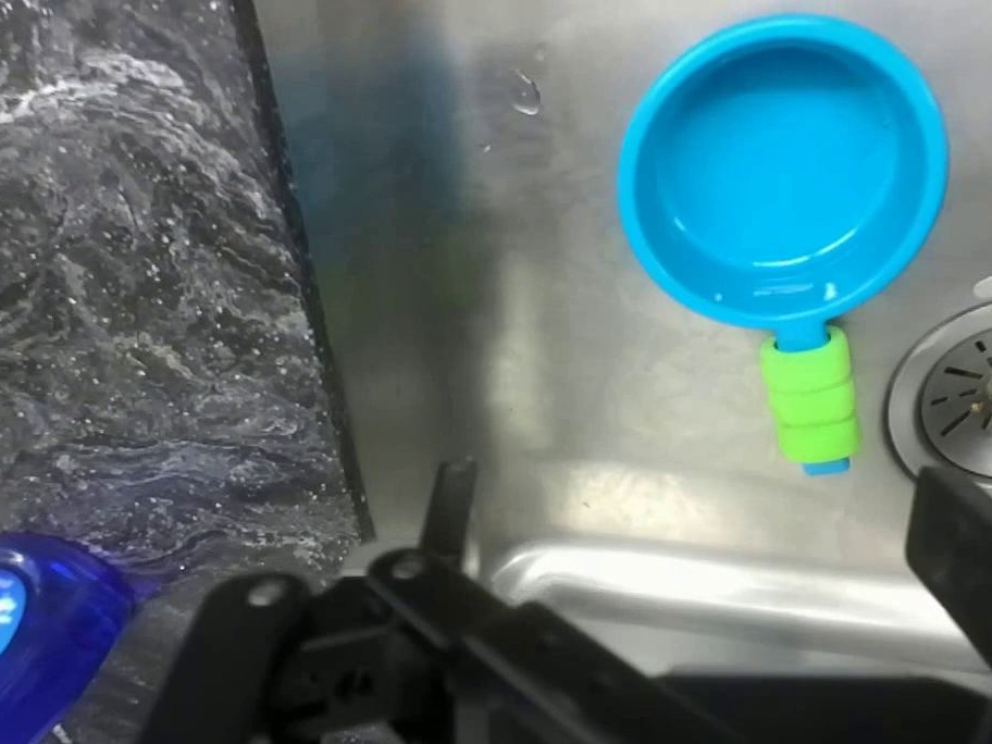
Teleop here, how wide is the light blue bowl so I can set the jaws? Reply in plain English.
116 millimetres

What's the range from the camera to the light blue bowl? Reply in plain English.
About 326 millimetres from the camera.

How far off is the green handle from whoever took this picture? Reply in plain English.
I'd estimate 344 millimetres.

